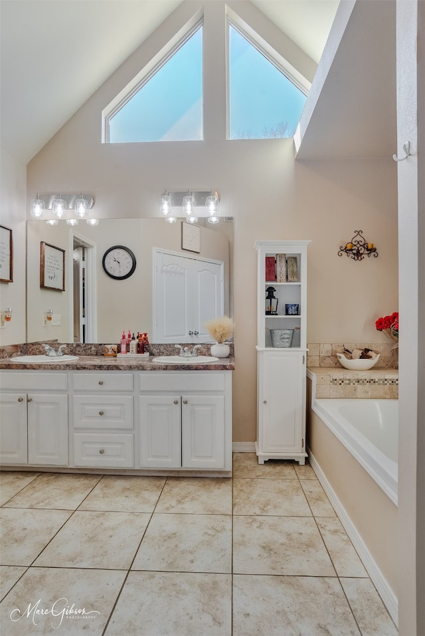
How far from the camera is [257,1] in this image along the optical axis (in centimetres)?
300

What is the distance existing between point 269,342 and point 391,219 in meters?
1.48

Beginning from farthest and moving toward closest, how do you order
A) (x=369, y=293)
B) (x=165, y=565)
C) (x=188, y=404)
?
(x=369, y=293)
(x=188, y=404)
(x=165, y=565)

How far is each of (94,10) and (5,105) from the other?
91cm

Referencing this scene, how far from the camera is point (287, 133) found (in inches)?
123

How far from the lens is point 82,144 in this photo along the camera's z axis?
3166mm

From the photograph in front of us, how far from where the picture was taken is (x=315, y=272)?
3.09 m

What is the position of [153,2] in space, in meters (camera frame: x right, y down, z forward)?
(-0.46, -2.48, 2.83)

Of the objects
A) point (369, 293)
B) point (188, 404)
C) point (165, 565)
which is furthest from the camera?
point (369, 293)

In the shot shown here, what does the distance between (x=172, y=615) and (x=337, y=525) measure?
105 centimetres

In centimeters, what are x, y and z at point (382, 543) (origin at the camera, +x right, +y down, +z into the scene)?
(74, 99, 157)

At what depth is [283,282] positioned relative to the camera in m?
2.89

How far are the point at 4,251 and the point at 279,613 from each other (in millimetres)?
2972

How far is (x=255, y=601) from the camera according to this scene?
1485 millimetres

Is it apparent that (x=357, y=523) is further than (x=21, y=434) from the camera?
No

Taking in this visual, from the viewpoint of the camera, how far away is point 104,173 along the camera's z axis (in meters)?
3.17

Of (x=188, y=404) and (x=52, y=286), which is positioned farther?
(x=52, y=286)

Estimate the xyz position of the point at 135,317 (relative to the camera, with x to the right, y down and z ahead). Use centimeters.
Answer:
(-67, -1, 309)

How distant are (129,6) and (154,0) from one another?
0.28 m

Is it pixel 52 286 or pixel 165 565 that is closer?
pixel 165 565

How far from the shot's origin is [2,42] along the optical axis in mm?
2225

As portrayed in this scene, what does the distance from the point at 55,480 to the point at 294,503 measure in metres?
1.69

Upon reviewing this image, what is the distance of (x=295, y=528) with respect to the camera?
1986mm
